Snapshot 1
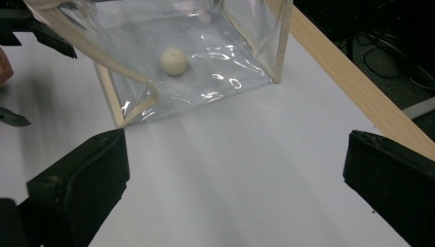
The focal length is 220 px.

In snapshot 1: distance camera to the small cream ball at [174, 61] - 32 centimeters.
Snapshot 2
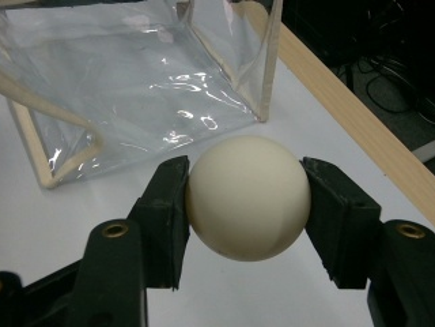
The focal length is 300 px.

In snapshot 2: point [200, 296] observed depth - 24 centimeters.
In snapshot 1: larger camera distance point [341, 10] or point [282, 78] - Point [341, 10].
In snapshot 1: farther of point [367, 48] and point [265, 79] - Point [367, 48].
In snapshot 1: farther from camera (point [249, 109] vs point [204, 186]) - Point [249, 109].
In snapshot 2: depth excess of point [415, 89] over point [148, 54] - 108 centimeters.
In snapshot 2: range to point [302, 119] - 37 centimeters.
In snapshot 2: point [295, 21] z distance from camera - 155 centimeters.
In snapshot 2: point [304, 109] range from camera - 38 centimeters.
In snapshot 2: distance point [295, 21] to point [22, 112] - 156 centimeters.
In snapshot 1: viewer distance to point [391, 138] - 34 centimeters.
